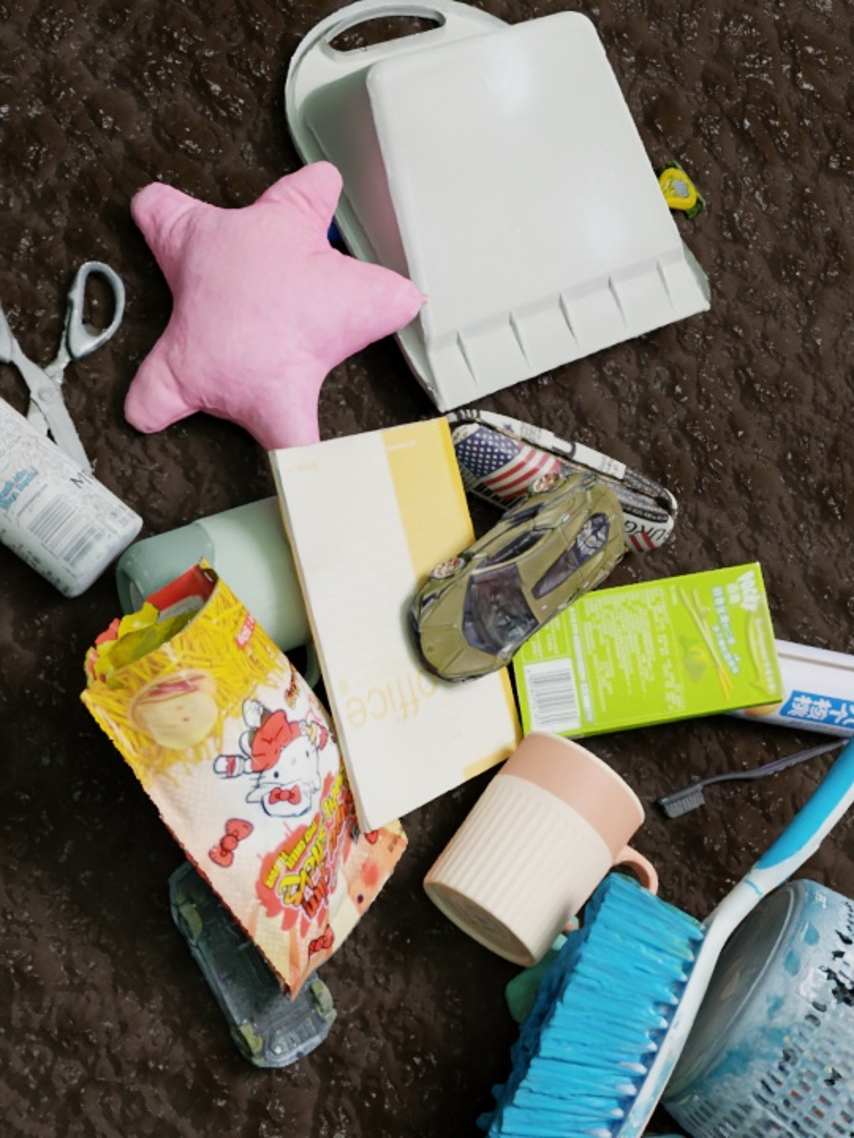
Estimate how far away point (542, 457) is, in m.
0.87
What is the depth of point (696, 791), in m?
0.93
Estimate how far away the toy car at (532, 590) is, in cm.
83.3
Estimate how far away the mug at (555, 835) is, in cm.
81.9
